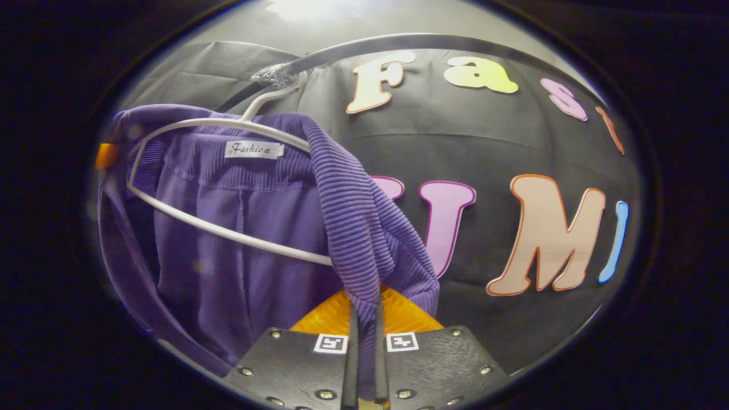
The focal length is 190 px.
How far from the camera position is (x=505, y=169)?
0.30 m

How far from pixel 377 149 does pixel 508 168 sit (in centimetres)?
34.0

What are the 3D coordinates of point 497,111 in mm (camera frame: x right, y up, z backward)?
(345, 291, -313)

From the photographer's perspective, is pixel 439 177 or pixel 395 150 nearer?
pixel 439 177

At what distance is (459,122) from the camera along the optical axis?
0.36 meters

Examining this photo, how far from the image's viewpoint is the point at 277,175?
0.14 meters

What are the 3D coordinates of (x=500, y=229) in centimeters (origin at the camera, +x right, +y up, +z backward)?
(28.5, -4.7, -30.6)

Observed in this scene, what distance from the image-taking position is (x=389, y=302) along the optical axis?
0.342 ft

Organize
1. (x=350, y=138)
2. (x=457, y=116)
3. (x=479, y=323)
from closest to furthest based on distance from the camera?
1. (x=479, y=323)
2. (x=457, y=116)
3. (x=350, y=138)

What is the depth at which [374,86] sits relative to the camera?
502 mm

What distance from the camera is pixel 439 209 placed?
1.237ft

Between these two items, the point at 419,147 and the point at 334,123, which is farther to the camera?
the point at 334,123

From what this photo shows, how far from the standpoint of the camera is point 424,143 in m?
0.41

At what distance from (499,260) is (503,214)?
0.370 ft

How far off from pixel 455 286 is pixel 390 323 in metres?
0.34

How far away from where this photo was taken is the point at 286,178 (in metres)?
0.14

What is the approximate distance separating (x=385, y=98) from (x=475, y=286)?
643 millimetres

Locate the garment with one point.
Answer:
(259, 285)
